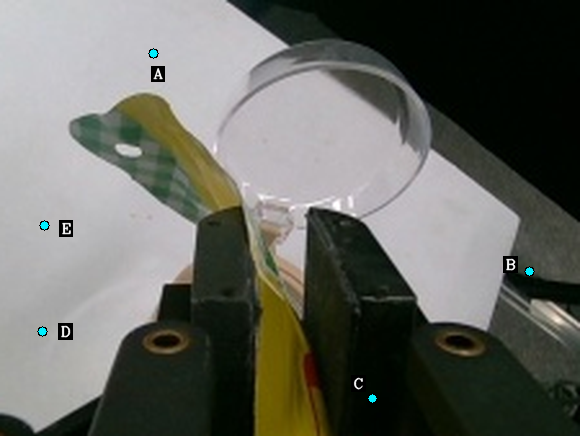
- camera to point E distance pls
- Depth: 30.2 cm.
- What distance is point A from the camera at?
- I'd estimate 40.3 cm.
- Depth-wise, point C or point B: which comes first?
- It's point C.
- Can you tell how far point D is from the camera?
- Looks like 27.4 cm.
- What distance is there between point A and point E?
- Around 16.4 cm, point to point.
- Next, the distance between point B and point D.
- Just about 146.0 cm.
